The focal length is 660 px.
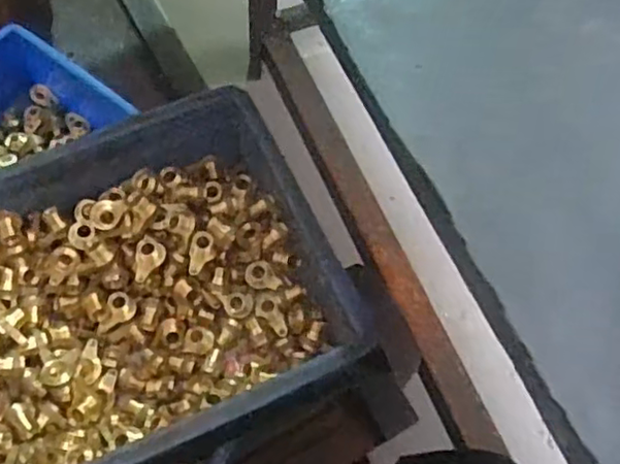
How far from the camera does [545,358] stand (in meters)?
0.402

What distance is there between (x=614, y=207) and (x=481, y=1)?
0.200 meters

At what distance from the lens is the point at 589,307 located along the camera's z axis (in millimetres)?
414

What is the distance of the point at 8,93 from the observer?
97.9cm

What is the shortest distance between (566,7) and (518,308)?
27.4 centimetres

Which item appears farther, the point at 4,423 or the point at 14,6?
the point at 14,6

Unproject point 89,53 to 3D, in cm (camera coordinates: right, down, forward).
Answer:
(-36.2, -29.3, 105.5)

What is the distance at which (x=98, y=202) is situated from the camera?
68.5 cm

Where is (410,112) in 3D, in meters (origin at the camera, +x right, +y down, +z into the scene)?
(0.075, -0.090, 0.504)

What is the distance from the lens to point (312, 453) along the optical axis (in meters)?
0.853

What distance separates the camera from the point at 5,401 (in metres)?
0.618

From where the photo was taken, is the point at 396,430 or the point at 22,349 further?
the point at 396,430

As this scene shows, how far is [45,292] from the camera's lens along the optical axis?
0.695 meters

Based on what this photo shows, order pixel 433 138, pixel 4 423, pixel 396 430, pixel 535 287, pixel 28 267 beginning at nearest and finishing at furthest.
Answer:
pixel 535 287 < pixel 433 138 < pixel 4 423 < pixel 28 267 < pixel 396 430

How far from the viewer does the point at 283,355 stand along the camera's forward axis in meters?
0.668

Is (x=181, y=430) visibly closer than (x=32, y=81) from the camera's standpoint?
Yes

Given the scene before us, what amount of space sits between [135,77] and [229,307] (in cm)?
52.7

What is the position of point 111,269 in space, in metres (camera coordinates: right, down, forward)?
(-0.205, 0.039, 0.678)

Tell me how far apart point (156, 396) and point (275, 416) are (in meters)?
0.224

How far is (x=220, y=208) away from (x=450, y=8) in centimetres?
30.5

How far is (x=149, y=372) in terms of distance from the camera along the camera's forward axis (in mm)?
682

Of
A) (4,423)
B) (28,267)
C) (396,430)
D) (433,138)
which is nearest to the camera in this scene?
(433,138)

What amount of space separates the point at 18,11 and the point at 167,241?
0.490 m
